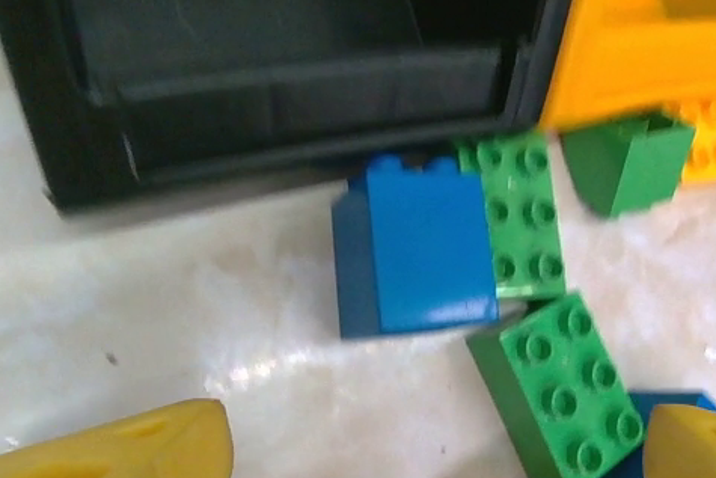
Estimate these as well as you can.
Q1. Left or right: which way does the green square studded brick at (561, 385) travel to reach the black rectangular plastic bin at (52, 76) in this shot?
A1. left

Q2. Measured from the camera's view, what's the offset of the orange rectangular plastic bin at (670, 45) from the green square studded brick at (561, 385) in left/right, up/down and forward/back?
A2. right by 0.039 m, then up by 0.098 m, then forward by 0.022 m

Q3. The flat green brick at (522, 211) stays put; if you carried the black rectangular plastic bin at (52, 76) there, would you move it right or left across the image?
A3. right

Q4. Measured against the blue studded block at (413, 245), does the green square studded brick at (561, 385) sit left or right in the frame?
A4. right

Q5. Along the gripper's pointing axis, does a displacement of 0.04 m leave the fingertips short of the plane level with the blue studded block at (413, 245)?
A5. yes

